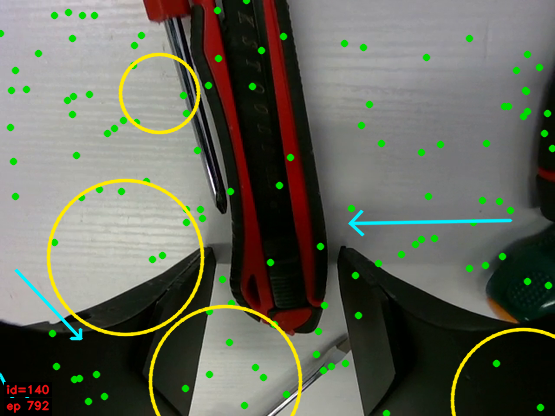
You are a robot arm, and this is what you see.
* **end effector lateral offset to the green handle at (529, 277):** right 0.098 metres
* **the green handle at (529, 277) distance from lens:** 0.130 metres
